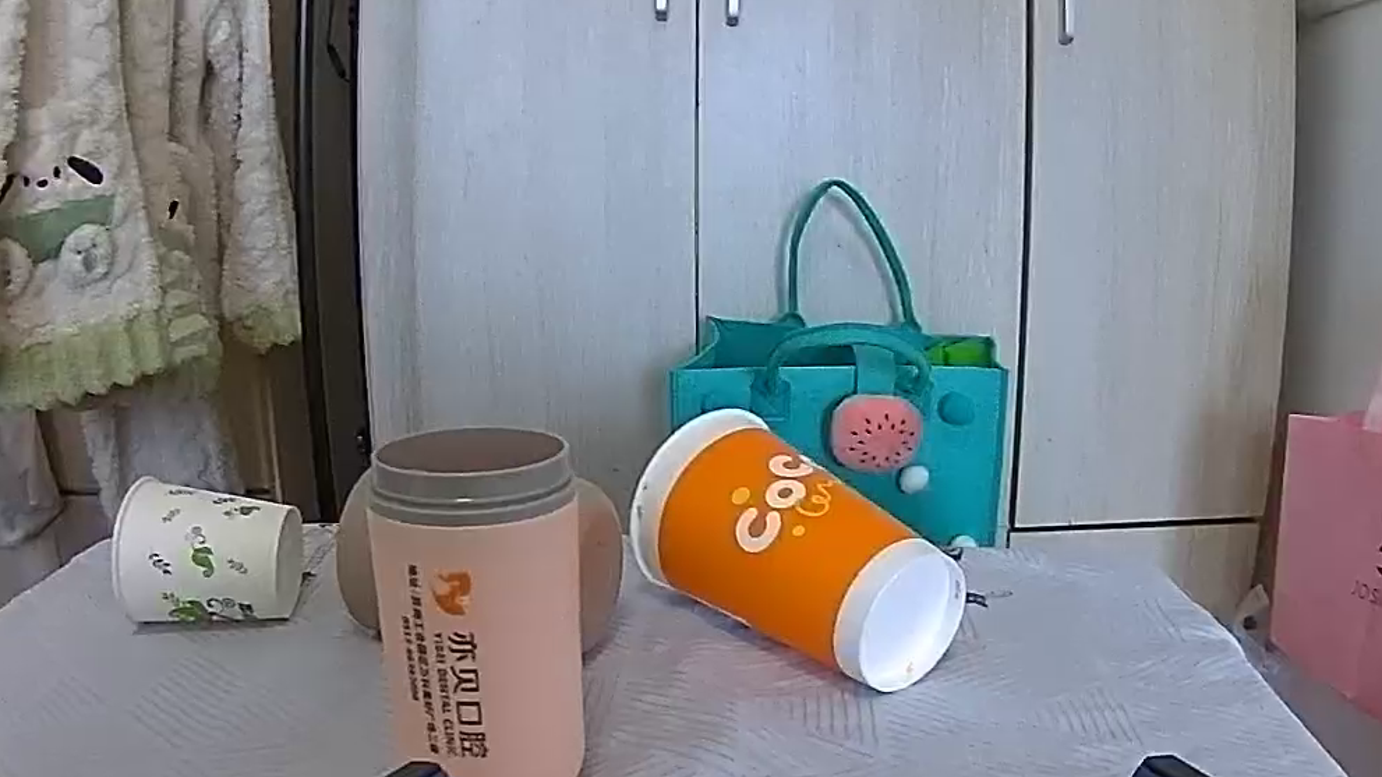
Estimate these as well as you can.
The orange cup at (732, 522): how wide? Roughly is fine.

70 millimeters

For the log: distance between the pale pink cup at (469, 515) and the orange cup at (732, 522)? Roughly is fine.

170 millimeters

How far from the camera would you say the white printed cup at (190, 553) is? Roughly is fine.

406 millimeters

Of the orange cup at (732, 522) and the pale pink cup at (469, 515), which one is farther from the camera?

The orange cup

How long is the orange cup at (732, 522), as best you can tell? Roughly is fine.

152 millimeters

